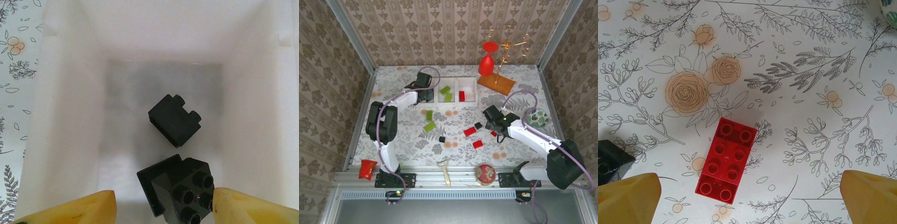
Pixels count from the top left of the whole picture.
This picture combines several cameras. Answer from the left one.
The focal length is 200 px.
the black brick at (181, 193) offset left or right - Right 0.9 centimetres.
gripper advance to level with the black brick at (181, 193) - 1.4 centimetres.
